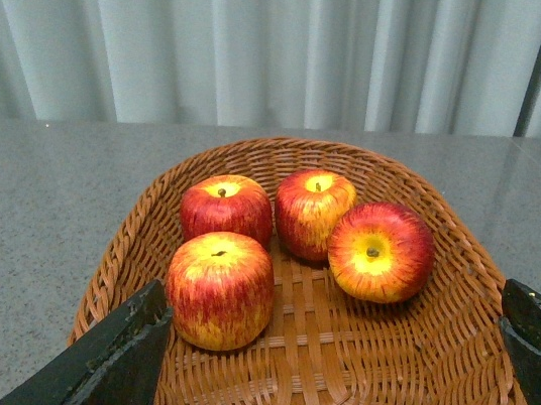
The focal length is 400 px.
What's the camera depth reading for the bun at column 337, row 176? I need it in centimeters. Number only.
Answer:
no bun in this image
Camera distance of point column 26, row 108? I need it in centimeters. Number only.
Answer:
71.2
